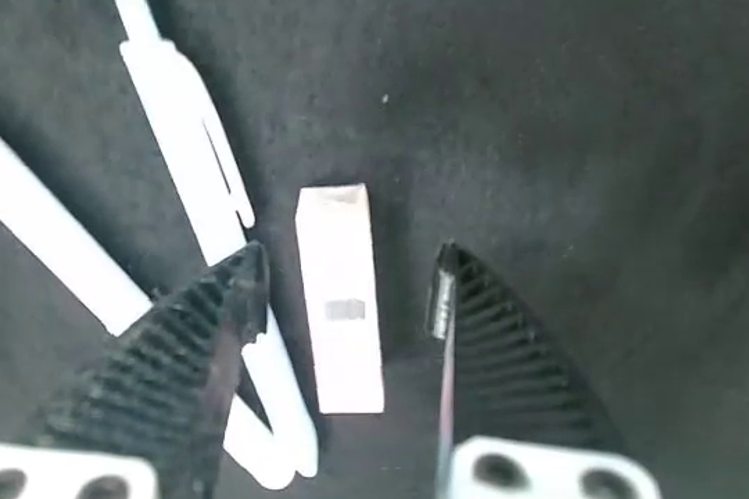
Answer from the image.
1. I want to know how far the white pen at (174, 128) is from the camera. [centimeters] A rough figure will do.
The white pen at (174, 128) has a depth from the camera of 14 cm.
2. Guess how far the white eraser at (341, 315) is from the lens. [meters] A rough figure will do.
The white eraser at (341, 315) is at a depth of 0.15 m.
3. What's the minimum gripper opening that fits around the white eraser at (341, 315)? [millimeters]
In reality, the white eraser at (341, 315) is 16 mm wide.
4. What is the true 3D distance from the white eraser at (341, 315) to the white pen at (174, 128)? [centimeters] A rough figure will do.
distance from the white eraser at (341, 315) to the white pen at (174, 128) is roughly 6 cm
